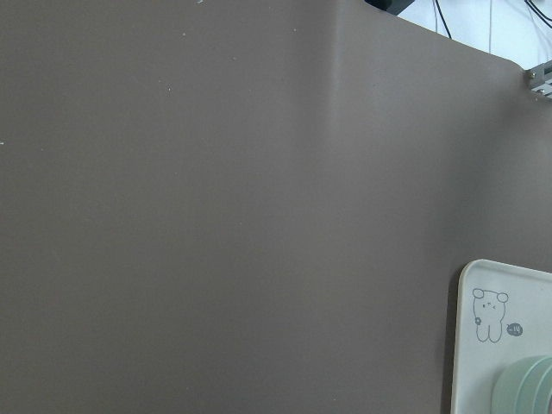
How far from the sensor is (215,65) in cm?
41.4

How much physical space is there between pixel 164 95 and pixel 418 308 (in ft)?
1.197

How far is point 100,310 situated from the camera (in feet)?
1.148

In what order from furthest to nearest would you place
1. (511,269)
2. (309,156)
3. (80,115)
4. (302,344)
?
(511,269) → (309,156) → (302,344) → (80,115)

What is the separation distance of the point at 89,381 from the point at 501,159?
21.72 inches

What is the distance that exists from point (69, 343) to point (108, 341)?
0.031m

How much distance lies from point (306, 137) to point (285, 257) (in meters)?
0.134

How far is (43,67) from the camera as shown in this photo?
357 millimetres

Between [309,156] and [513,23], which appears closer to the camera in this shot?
[309,156]

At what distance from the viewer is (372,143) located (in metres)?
0.472

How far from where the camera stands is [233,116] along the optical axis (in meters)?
0.415

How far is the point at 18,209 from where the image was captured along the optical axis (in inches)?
13.29

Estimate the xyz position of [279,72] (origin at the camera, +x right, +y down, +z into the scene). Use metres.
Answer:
(0.004, -0.149, 0.440)

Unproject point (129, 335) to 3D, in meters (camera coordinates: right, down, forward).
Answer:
(-0.130, 0.113, 0.356)

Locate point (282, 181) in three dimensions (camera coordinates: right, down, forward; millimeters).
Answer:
(7, -29, 425)

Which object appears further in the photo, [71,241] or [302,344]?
[302,344]

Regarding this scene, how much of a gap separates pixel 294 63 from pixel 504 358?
0.444 m

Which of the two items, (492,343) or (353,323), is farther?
(492,343)

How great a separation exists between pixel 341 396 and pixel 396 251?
0.556ft

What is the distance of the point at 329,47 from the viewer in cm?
46.6

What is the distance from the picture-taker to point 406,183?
48.3 cm

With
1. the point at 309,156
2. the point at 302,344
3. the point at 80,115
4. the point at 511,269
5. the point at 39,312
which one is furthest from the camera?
the point at 511,269

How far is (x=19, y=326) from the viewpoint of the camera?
0.328 m
